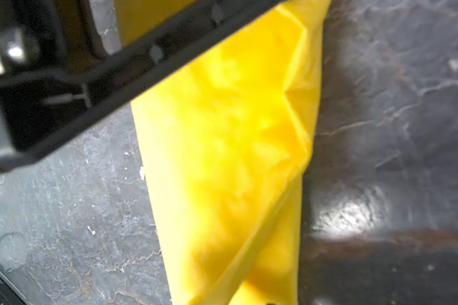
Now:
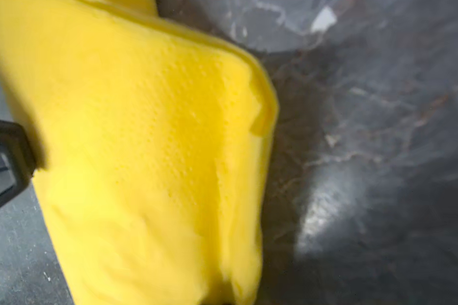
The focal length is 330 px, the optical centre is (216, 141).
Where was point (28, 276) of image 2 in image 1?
[67, 232]
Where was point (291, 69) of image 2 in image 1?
out of view
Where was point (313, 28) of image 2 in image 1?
out of view
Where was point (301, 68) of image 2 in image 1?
out of view
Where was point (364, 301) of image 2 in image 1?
out of view
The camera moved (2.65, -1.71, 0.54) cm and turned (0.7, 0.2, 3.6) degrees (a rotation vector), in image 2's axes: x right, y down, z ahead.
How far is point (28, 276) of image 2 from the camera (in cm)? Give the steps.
Match in image 1: (67, 232)
Lens distortion: small, but non-square pixels can throw off triangulation
Depth by eye ≈ 22.3 cm
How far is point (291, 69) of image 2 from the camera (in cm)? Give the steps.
Match in image 1: out of view, so can't triangulate
Depth by eye ≈ 6.6 cm
